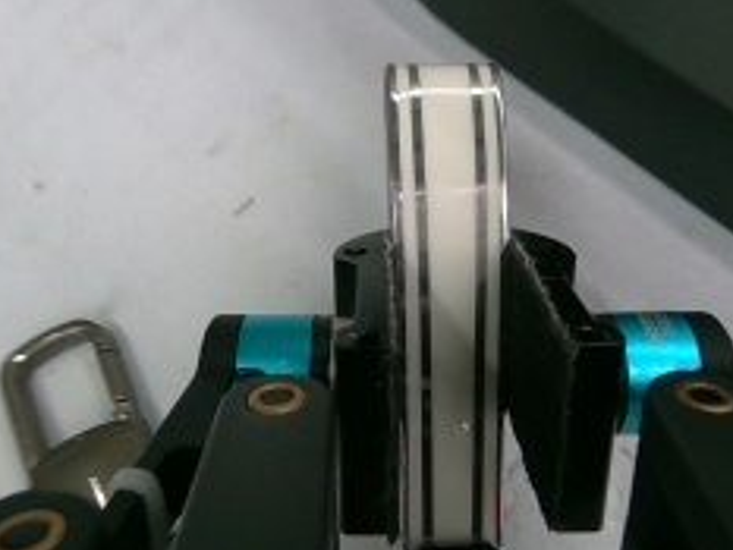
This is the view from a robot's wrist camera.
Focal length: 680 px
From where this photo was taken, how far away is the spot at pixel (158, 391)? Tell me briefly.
128 millimeters or so.
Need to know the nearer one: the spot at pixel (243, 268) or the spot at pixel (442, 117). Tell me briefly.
The spot at pixel (442, 117), by the look of it.
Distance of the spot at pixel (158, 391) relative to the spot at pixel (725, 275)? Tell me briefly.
Just about 107 millimeters.
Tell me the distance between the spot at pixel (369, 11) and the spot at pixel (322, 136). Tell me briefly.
Best guess: 32 millimeters.
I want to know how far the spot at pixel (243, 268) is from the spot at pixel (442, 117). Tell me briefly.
Roughly 59 millimeters.
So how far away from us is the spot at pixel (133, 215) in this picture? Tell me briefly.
Depth: 139 millimeters.
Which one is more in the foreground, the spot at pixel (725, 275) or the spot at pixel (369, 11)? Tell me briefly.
The spot at pixel (725, 275), it seems.
